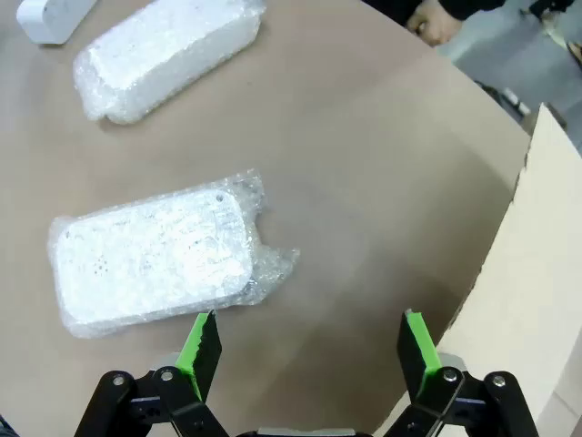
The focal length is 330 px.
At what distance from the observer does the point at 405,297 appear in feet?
0.848

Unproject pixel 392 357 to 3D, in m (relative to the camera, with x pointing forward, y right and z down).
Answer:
(0.249, 0.084, 0.108)

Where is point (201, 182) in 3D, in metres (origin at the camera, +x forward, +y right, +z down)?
(0.257, -0.072, -0.036)

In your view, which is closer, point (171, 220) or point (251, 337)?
point (171, 220)

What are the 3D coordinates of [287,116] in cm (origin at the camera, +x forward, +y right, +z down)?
(27.4, -0.2, -9.5)

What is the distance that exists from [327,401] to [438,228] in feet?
0.571

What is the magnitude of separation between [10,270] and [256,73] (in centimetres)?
29.8

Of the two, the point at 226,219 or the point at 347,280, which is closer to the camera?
the point at 226,219

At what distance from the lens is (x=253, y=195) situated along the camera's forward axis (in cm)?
25.4

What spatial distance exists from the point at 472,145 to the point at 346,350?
23.2 centimetres

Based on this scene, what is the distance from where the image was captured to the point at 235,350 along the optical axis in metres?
0.239

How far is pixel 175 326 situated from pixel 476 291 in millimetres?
208

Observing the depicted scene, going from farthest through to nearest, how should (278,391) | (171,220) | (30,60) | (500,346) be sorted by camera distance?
(30,60) → (278,391) → (171,220) → (500,346)

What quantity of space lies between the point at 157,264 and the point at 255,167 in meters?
0.114

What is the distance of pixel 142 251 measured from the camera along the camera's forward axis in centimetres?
19.2

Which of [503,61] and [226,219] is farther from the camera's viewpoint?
[503,61]

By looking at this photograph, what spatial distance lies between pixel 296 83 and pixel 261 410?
0.920ft

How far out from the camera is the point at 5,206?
0.234 m

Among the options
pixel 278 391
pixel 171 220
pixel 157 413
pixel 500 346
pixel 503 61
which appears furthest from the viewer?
pixel 503 61

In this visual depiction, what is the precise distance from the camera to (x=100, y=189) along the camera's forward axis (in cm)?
24.7

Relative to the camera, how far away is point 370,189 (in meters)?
0.270

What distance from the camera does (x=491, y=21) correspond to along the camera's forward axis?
1491mm

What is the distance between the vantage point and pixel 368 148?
10.89 inches
